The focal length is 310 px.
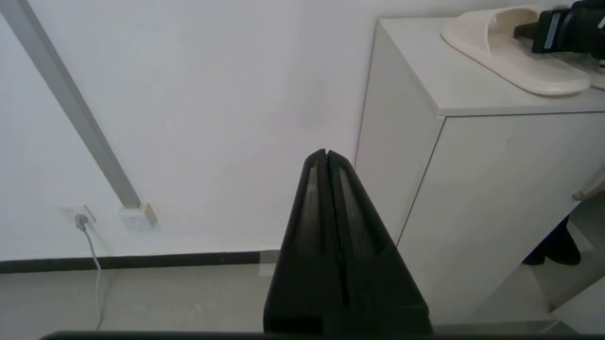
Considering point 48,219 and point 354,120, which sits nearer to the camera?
point 354,120

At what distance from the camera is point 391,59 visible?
0.380m

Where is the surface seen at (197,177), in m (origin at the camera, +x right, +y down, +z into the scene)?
(-0.210, 0.009, 0.631)

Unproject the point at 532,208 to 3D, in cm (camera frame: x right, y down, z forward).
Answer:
(27.5, 4.2, 36.3)

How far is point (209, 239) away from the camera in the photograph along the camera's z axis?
0.782 metres

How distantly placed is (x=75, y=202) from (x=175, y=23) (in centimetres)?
47.7

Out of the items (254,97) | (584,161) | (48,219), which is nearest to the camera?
(584,161)

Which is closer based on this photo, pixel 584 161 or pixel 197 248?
pixel 584 161

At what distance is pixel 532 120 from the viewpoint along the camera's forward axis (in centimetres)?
27.0

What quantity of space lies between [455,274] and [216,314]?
573 mm

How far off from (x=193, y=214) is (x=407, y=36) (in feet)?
1.870

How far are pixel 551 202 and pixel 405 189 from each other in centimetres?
17.9

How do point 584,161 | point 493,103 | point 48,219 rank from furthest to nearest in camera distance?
point 48,219, point 584,161, point 493,103

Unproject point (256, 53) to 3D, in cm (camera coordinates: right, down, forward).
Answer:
(-6.6, -18.0, 46.7)

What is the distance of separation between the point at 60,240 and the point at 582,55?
1.020 metres

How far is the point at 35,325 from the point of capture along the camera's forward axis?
0.750m

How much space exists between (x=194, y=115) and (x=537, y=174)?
490mm

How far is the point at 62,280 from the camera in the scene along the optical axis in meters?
0.823

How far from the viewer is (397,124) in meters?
0.369

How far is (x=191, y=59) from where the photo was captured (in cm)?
46.6

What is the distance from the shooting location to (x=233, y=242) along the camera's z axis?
0.797m

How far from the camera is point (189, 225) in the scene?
73.7 cm
